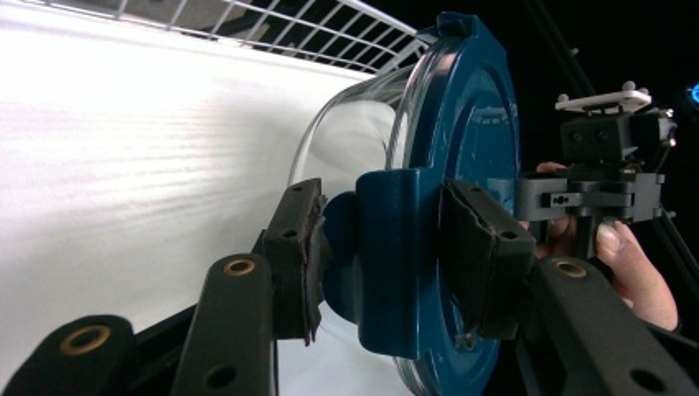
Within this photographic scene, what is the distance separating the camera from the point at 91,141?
31.6 centimetres

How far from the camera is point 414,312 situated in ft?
0.321

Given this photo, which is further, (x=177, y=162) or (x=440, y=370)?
(x=177, y=162)

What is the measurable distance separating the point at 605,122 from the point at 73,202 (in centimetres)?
39.4

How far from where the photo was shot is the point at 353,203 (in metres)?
0.105

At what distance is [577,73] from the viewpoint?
0.964m

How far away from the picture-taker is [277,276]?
0.076 m

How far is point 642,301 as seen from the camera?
0.812 ft

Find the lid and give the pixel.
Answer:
(462, 106)

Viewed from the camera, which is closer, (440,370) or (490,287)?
(490,287)

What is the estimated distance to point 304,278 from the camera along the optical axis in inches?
3.03

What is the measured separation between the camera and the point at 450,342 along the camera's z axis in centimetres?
12.5

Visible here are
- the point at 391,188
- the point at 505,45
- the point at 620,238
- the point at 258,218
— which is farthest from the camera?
the point at 505,45

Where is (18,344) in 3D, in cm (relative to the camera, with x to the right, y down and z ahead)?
(-20.9, 9.2, 22.5)

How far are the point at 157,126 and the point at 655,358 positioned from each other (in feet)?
1.359

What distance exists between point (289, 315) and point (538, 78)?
1.151m

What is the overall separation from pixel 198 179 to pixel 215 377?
0.357 metres

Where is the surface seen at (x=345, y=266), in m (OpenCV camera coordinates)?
(-0.001, 0.022, 0.113)
